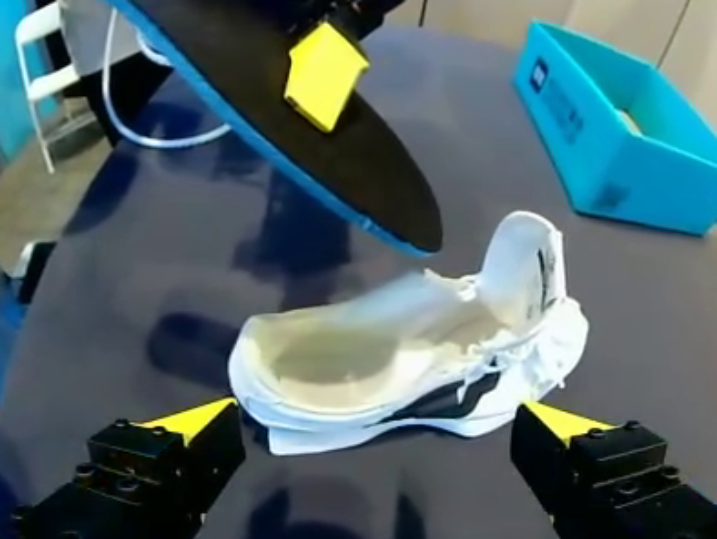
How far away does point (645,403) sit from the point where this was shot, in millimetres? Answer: 296 millimetres.
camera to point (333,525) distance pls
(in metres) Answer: Estimated at 0.236 metres.
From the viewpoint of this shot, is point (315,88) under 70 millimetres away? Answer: No
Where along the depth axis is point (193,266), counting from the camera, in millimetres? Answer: Point (193,266) sits about 354 millimetres away.
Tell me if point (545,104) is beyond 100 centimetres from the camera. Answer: No
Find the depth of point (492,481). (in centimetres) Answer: About 25.9 centimetres from the camera.
